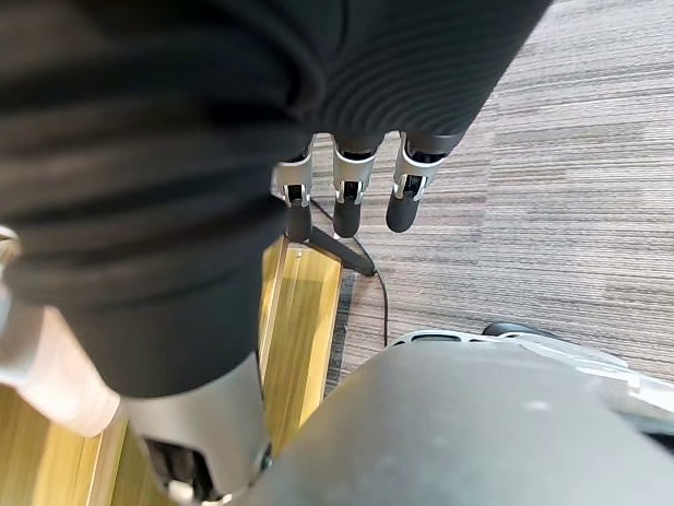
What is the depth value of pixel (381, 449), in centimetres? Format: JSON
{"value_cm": 5.1}

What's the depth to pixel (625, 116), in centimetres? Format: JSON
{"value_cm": 48.6}

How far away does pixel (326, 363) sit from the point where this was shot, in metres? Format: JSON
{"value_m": 0.528}

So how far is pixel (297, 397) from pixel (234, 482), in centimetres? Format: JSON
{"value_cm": 47.8}

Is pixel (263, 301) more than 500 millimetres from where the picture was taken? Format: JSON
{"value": false}

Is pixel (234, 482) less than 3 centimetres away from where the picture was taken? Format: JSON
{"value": false}

